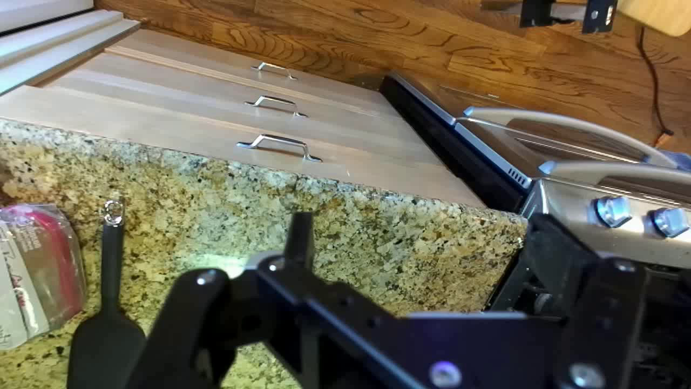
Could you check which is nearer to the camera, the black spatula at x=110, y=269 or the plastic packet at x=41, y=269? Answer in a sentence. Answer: Of the black spatula at x=110, y=269 and the plastic packet at x=41, y=269, nearest the camera position is the plastic packet.
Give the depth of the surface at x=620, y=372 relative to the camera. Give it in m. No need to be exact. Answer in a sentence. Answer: In this image, the depth of the surface at x=620, y=372 is roughly 0.07 meters.
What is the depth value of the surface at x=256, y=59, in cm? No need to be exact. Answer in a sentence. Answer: The depth of the surface at x=256, y=59 is 125 centimeters.
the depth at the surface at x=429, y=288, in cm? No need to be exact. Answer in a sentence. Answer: The surface at x=429, y=288 appears at a camera distance of 66 centimeters.
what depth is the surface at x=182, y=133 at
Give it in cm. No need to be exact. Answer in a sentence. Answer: From the viewpoint of this photo, the surface at x=182, y=133 is 53 centimeters away.
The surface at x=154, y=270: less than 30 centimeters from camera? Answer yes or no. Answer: No
